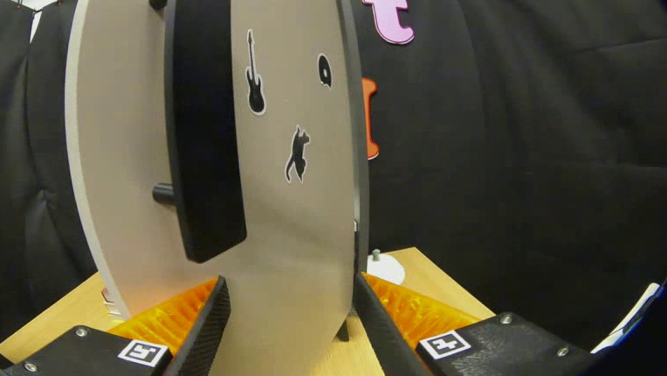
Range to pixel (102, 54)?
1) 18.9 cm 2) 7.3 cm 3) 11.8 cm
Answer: 2) 7.3 cm
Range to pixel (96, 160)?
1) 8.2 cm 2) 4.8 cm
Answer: 1) 8.2 cm
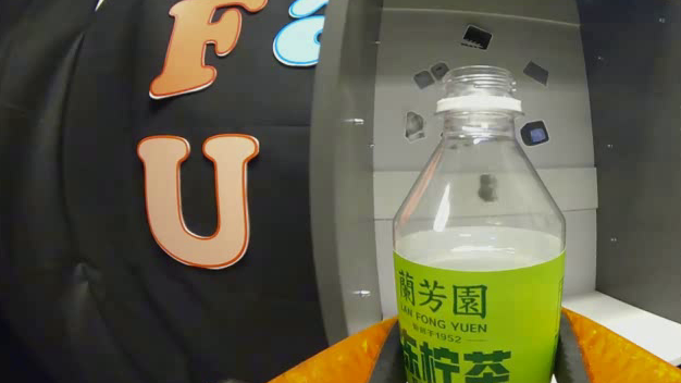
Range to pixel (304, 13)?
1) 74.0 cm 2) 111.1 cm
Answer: 1) 74.0 cm
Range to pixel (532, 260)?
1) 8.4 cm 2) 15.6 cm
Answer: 1) 8.4 cm
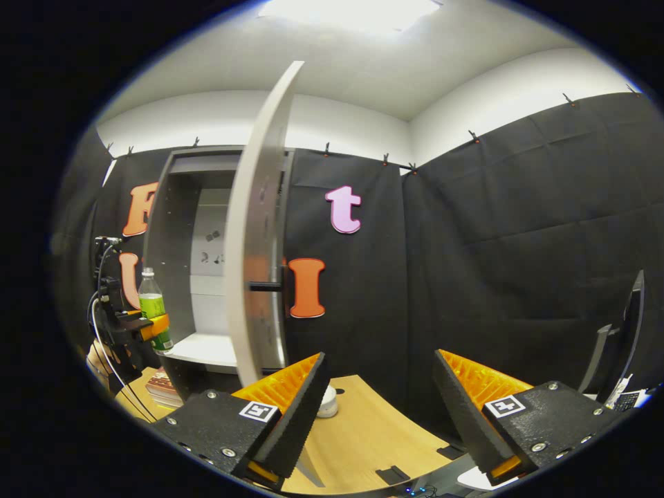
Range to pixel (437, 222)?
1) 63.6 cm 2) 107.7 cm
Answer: 2) 107.7 cm
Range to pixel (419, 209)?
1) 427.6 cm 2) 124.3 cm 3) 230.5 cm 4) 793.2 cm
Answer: 2) 124.3 cm
